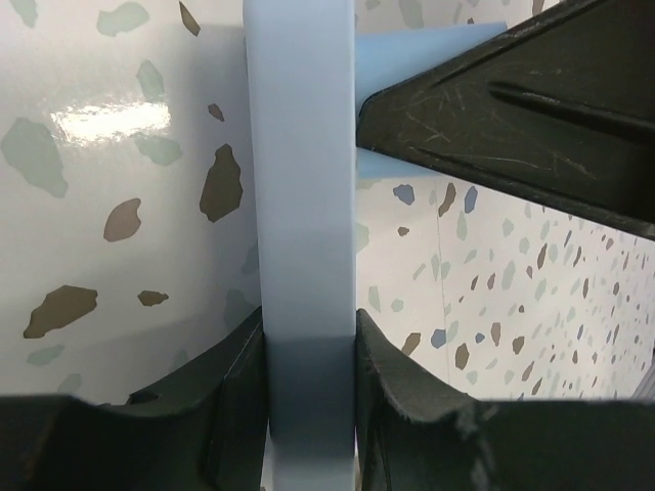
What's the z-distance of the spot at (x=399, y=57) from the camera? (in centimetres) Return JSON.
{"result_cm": 10.9}
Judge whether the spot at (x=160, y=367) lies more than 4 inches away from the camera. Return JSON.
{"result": true}
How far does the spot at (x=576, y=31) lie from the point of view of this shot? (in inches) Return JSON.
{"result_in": 3.7}
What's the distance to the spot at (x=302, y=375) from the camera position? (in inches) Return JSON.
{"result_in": 4.6}
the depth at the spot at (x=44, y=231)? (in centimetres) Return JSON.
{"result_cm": 10.4}
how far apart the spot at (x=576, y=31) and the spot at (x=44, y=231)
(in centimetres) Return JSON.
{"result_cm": 14.2}
